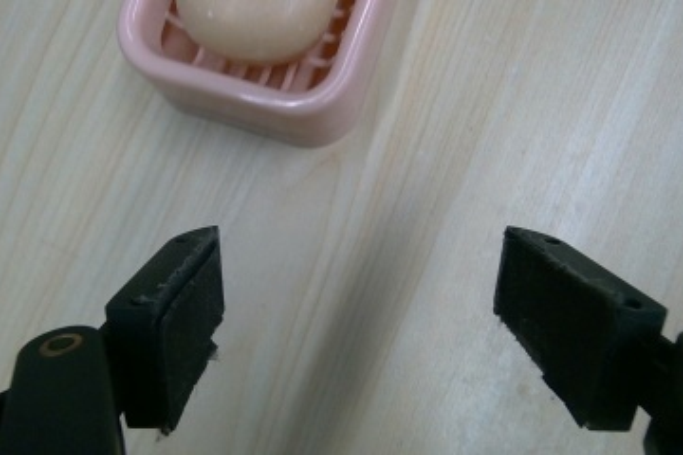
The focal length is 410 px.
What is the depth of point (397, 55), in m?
0.163
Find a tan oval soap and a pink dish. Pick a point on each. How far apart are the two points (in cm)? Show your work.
Tan oval soap: at (253, 31), depth ≈ 12.7 cm
Pink dish: at (295, 101), depth ≈ 13.0 cm
Offset in the image plane ≈ 2.5 cm
Depth offset = 13.0 − 12.7 = 0.3 cm
Straight-line distance = √(offset in the image plane² + depth offset²) = √(2.5² + 0.3²) = 2.5 cm
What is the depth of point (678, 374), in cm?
6.1
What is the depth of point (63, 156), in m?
0.172
